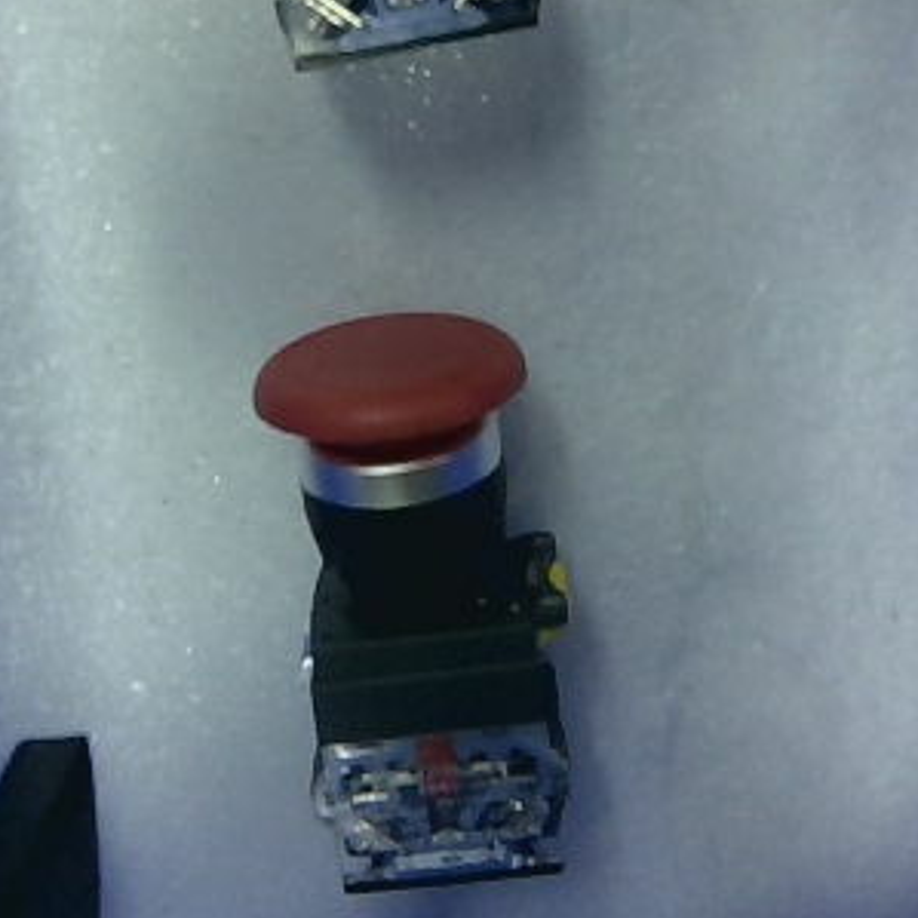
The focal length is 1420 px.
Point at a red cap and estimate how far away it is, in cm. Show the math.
Position in the image: (379, 391)
Edges: (256, 388), (520, 388)
Apparent size = 520 − 256 = 264 px
True size ≈ 3.6 cm
Distance = focal length × true size ÷ apparent size = 1420 × 3.6 ÷ 264 = 19.4 cm
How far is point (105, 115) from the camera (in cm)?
21.8
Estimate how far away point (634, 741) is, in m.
0.24
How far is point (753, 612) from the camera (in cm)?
23.3
